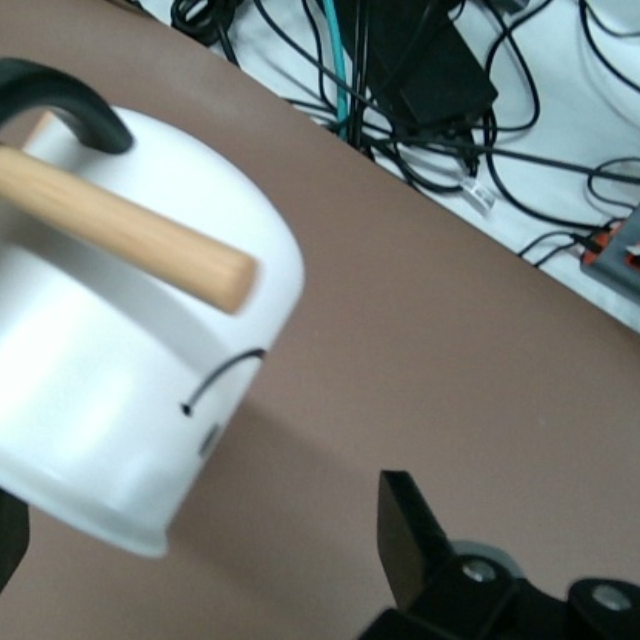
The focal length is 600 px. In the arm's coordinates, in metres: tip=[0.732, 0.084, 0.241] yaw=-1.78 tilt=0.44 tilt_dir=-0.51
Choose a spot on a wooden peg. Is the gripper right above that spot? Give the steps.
Wooden peg: at (120, 225)
Going straight down, the gripper lands at: (177, 490)
Offset right in the image ≈ -0.018 m
Offset up in the image ≈ 0.043 m
Image right, in the arm's axes = (cos(yaw), sin(yaw)) = (cos(-1.78), sin(-1.78)) = (-0.208, -0.978)
Image up, in the arm's axes = (-sin(yaw), cos(yaw)) = (0.978, -0.208)
Move = offset right * image right + offset up * image up = -0.018 * (-0.208, -0.978) + 0.043 * (0.978, -0.208) = (0.046, 0.009) m
Target = tip + move = (0.732, 0.084) + (0.046, 0.009) = (0.778, 0.093) m
Length of the move = sqrt(0.046^2 + 0.009^2) = 0.047 m
Lined up (within 0.02 m)? 0.047 >= 0.02, so no
